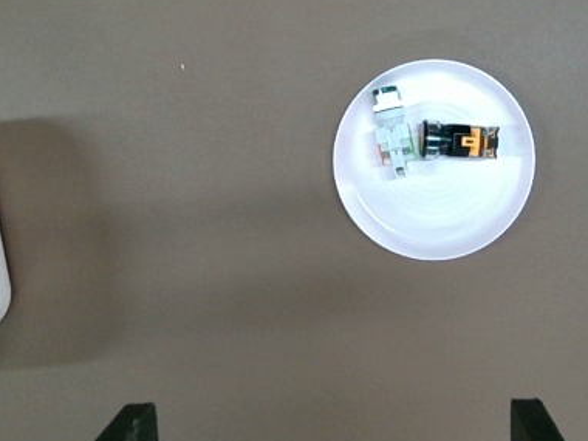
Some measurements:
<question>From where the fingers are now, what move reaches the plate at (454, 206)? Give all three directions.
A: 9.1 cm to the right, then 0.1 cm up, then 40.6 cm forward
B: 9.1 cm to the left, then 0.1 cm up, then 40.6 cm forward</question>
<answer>A</answer>
